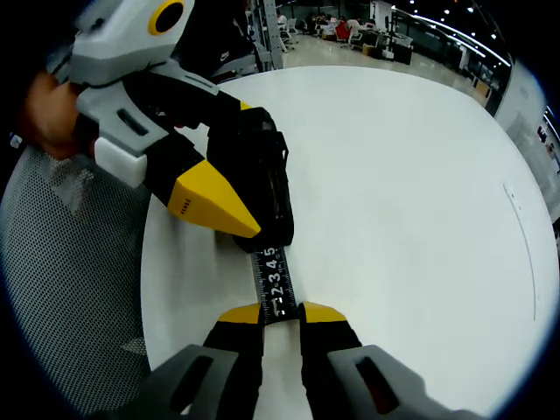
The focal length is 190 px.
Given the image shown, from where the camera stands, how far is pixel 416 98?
0.265 metres

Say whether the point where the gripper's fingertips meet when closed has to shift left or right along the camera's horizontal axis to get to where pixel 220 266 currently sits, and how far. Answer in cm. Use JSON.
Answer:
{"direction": "left", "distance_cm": 5.7}

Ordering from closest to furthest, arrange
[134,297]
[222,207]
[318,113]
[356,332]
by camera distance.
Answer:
[222,207] < [356,332] < [134,297] < [318,113]

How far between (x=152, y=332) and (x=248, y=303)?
0.353 feet

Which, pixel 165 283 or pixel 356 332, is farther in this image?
pixel 165 283

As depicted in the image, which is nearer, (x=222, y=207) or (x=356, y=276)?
(x=222, y=207)

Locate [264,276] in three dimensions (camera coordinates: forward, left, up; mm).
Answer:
(127, 13, -42)

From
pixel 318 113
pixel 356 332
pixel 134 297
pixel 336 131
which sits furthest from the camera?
pixel 318 113

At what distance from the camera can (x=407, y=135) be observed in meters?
0.203

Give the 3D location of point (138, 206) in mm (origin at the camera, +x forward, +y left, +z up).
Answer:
(185, 186, 12)

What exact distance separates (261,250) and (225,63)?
91.5 cm

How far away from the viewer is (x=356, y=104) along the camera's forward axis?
24.3 cm

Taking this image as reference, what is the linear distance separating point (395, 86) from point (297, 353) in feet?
1.684

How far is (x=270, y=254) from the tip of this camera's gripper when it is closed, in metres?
0.037

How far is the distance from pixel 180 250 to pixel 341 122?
9.76 inches

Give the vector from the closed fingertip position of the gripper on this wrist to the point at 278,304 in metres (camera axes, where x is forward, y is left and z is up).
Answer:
(-0.013, 0.007, 0.003)

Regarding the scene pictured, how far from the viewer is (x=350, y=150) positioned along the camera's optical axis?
193mm

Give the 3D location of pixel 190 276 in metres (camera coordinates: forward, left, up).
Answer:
(0.143, 0.082, -0.053)

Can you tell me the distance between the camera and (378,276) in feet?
0.419

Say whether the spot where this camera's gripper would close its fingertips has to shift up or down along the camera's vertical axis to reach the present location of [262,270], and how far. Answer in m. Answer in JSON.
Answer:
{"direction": "up", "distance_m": 0.023}

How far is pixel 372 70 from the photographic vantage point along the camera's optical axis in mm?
342

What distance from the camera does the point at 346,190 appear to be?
0.550 ft

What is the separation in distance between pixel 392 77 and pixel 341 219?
47.8cm

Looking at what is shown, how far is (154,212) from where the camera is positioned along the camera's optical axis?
18.1 cm

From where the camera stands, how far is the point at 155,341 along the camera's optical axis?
0.113 m

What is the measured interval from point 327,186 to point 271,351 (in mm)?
150
